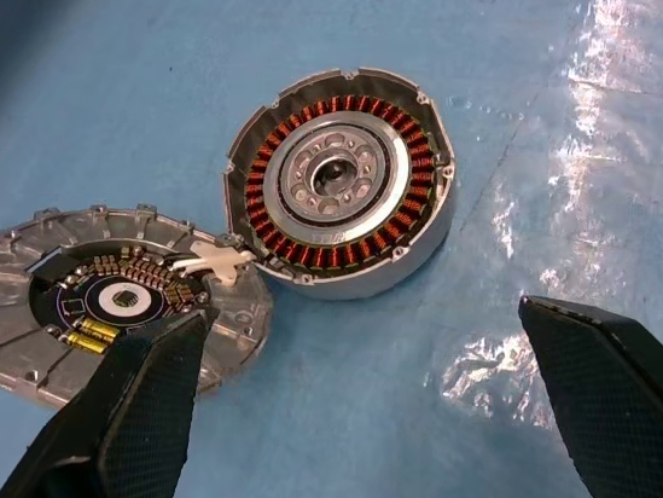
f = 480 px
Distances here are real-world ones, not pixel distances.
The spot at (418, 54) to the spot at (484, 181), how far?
2.9 inches
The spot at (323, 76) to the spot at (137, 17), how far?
7.8 inches
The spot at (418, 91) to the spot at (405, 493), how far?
5.4 inches
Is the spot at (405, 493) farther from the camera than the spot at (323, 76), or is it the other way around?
the spot at (323, 76)
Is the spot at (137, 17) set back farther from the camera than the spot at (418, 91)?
yes
